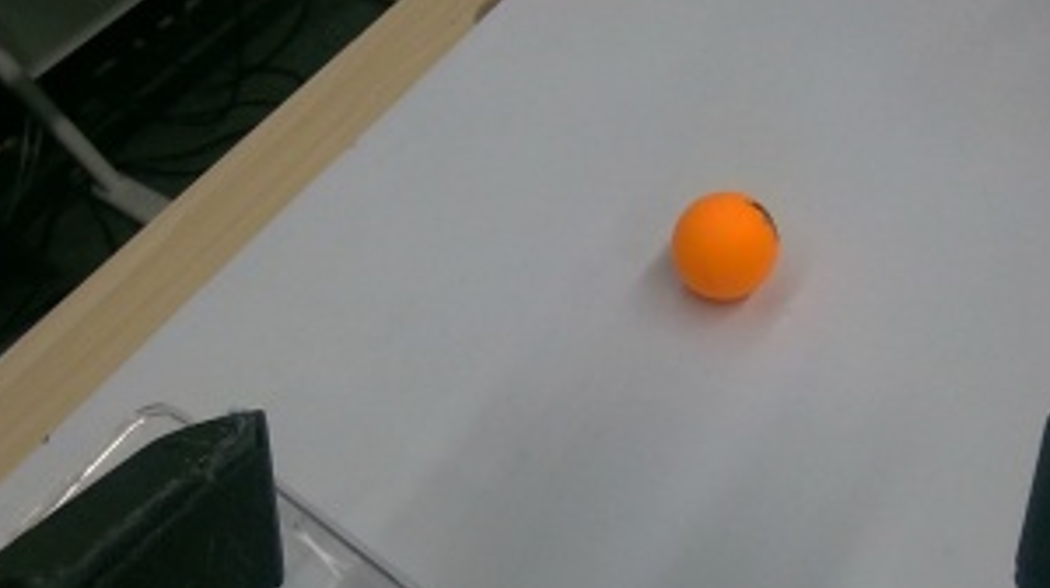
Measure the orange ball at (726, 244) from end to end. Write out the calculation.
Real size ≈ 3.9 cm
Opposite edges: (726, 194), (726, 299)
Size in pixels = 299 - 194 = 105 px
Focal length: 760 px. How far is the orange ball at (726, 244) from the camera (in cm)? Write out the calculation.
Depth = focal length * real size / size in pixels = 760 * 3.9 / 105 = 28.2 cm
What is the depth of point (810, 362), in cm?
28.7
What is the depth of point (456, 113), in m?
0.406
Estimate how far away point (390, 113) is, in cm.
41.5
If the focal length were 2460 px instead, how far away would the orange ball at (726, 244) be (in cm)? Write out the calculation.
Depth = focal length * real size / size in pixels = 2460 * 3.9 / 105 = 91.4 cm
